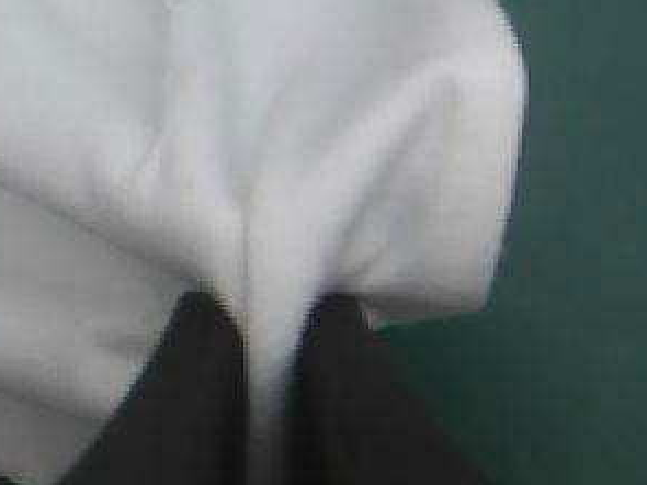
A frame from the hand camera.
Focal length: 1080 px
Query: Tell me the distance from the camera to the surface at column 564, row 141. Use a full sentence.
Result: The range from the camera to the surface at column 564, row 141 is 34.7 centimeters.
Query: I'd like the distance from the camera to the surface at column 542, row 150. Use a full sentence.
Result: The estimated depth of the surface at column 542, row 150 from the camera is 34.7 centimeters.
Query: Length of the straight line joining the surface at column 595, row 49 and the surface at column 564, row 141? Use a full sentence.
Result: The 3D distance between the surface at column 595, row 49 and the surface at column 564, row 141 comes to 3.1 centimeters.
